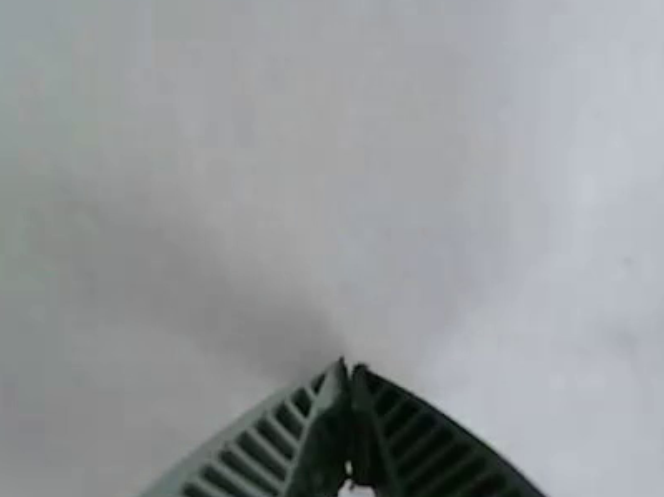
Depth of the spot at pixel (495, 167) from the viewer? Reply in plain English. Answer: Judging by eye, the spot at pixel (495, 167) is 11.4 cm from the camera.
Depth of the spot at pixel (550, 280) from the viewer? Reply in plain English. Answer: Judging by eye, the spot at pixel (550, 280) is 11.7 cm from the camera.
Depth of the spot at pixel (561, 266) from the viewer? Reply in plain English. Answer: Judging by eye, the spot at pixel (561, 266) is 11.7 cm from the camera.
Depth of the spot at pixel (421, 281) from the viewer? Reply in plain English. Answer: Judging by eye, the spot at pixel (421, 281) is 11.9 cm from the camera.
Depth of the spot at pixel (533, 464) from the viewer? Reply in plain English. Answer: Judging by eye, the spot at pixel (533, 464) is 12.4 cm from the camera.
Depth of the spot at pixel (466, 37) from the viewer? Reply in plain English. Answer: Judging by eye, the spot at pixel (466, 37) is 11.1 cm from the camera.
So is the spot at pixel (262, 418) further from the camera than 5 cm, would you say? Write 1 for yes and 0 for no. Answer: 1
